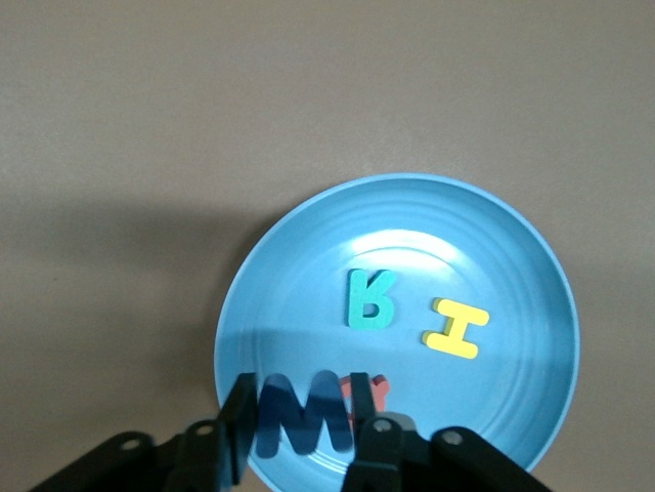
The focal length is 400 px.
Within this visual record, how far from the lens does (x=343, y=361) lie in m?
0.227

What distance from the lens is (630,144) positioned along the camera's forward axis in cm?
23.7

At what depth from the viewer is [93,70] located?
20.9 centimetres

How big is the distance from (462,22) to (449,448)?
222 mm

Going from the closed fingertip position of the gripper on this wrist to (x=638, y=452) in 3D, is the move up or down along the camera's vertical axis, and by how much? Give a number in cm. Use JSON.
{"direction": "down", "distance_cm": 7.1}

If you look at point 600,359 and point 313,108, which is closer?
point 313,108

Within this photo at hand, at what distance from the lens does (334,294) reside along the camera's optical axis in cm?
22.4

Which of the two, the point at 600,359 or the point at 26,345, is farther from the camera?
the point at 600,359

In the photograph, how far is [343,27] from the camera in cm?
21.8

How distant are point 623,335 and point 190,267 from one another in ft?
0.875

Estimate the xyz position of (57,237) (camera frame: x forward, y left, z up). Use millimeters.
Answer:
(214, 148, 6)

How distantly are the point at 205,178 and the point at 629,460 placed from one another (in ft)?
1.035

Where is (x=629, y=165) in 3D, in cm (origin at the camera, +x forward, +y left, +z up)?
(23.8, -18.2, 5.0)

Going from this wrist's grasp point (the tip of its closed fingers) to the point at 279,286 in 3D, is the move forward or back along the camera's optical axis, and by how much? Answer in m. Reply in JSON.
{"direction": "forward", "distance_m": 0.054}

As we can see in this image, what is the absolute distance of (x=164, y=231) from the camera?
21.8 cm

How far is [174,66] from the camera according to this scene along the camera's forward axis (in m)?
0.212

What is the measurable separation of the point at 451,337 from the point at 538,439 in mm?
75

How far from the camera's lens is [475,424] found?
0.235 m

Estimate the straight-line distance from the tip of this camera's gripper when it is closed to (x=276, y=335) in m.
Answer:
0.062

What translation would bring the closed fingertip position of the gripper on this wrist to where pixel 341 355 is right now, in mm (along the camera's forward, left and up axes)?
(63, -17, -2)

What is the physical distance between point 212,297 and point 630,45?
0.286 m

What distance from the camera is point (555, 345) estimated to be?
0.223 metres

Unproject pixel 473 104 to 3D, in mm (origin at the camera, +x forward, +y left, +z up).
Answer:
(227, -83, 83)

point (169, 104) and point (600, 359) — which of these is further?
point (600, 359)

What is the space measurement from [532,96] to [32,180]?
11.19 inches
